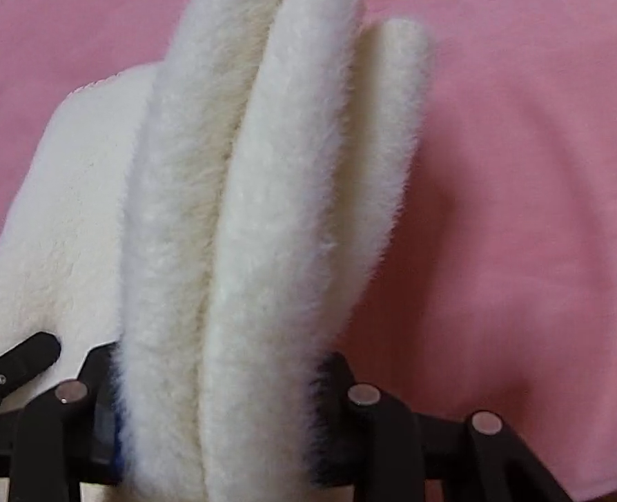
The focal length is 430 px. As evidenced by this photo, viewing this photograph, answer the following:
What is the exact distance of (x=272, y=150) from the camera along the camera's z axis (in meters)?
0.078

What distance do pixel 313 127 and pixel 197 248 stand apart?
32 mm

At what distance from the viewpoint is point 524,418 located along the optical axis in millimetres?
209

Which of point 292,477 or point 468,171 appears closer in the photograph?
point 292,477

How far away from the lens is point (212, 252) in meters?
0.080

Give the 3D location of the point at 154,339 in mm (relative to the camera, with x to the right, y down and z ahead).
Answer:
(-29, 18, 77)

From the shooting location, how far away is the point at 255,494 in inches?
2.99

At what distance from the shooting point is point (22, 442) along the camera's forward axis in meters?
0.057

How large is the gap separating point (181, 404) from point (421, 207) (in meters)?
0.204

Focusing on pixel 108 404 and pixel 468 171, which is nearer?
pixel 108 404

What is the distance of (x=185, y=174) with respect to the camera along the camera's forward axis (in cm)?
7.7

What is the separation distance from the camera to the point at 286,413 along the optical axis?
80 mm

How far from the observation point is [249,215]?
78mm

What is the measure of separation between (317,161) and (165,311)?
0.041 m

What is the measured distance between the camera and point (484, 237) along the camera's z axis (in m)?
0.234

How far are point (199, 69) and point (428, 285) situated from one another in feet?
0.656

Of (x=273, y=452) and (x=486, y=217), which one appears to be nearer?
(x=273, y=452)

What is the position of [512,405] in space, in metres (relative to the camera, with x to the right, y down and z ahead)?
(0.121, 0.089, 0.212)

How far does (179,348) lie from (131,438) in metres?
0.022

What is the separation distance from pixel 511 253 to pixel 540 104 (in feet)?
0.310

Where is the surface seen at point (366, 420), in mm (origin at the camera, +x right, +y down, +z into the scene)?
(13, 35, 83)
